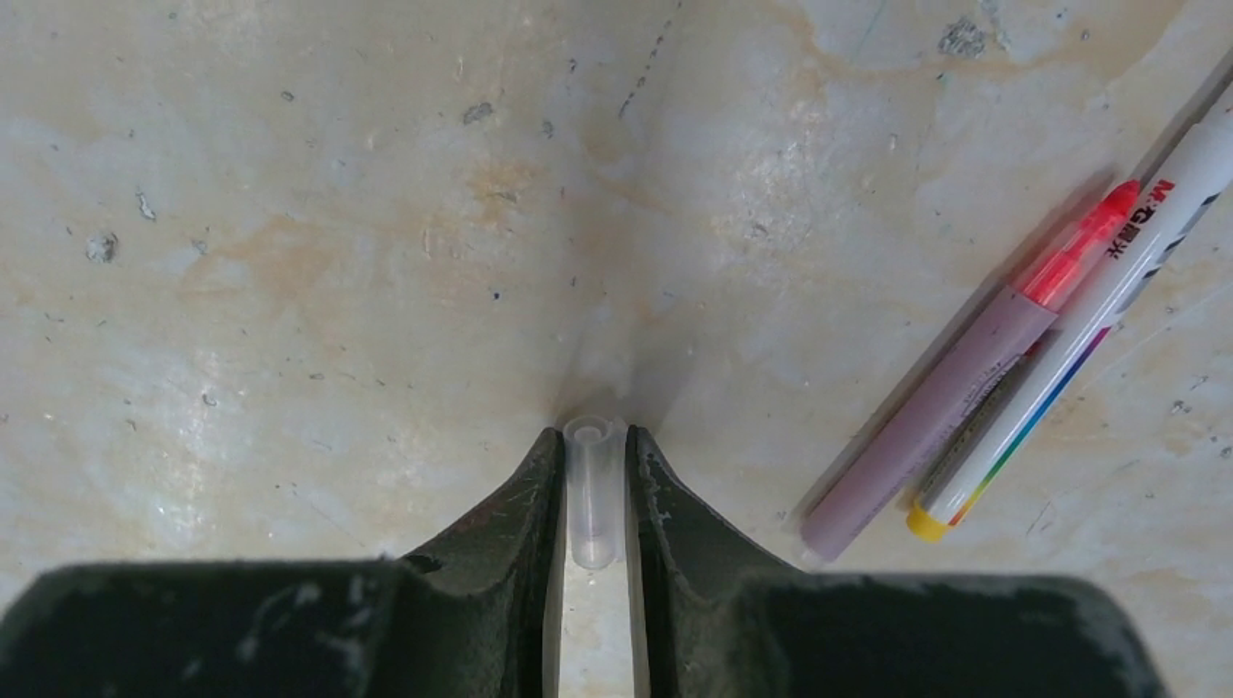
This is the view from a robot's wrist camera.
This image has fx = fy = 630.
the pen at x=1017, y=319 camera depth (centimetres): 12
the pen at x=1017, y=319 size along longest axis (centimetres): 10
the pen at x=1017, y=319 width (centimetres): 1
